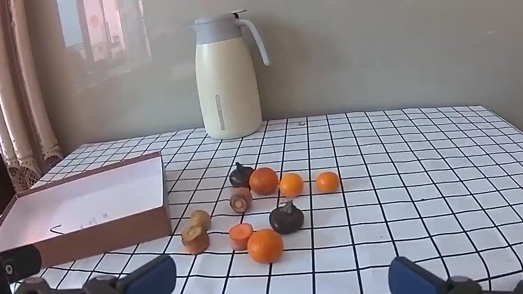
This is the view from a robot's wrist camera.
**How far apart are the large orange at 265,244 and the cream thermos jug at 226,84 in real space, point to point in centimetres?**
41.9 cm

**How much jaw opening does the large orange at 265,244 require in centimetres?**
3.9 cm

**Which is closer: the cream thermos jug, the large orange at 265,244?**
The large orange

